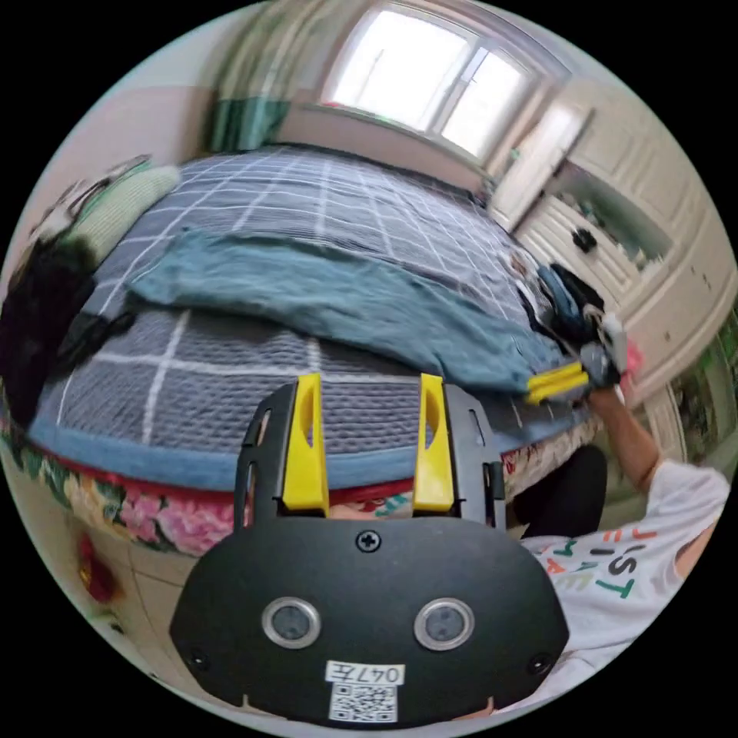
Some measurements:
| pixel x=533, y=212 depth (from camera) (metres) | 0.95 |
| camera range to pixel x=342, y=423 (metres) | 0.21 |
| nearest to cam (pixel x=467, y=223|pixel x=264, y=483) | pixel x=264, y=483 |
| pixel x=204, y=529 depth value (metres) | 0.12 |
